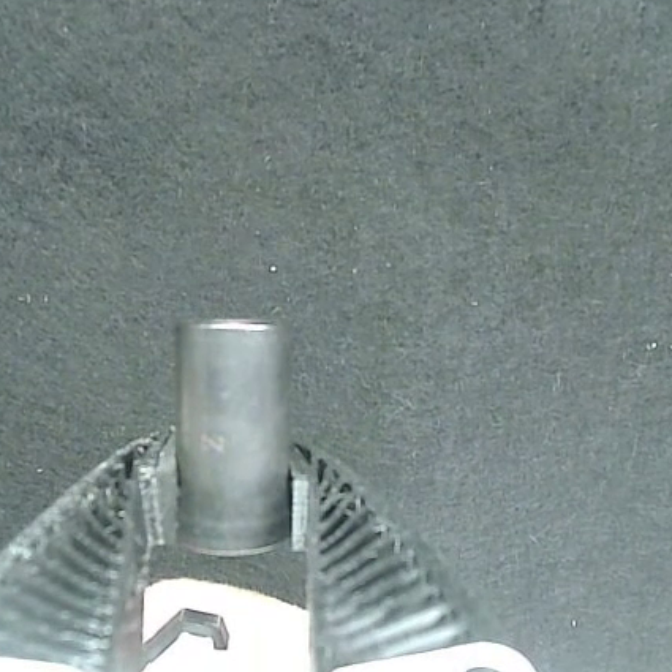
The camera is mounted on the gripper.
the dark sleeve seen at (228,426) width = 1.8 cm.
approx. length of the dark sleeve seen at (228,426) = 3.7 cm.
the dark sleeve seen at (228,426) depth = 11.1 cm.
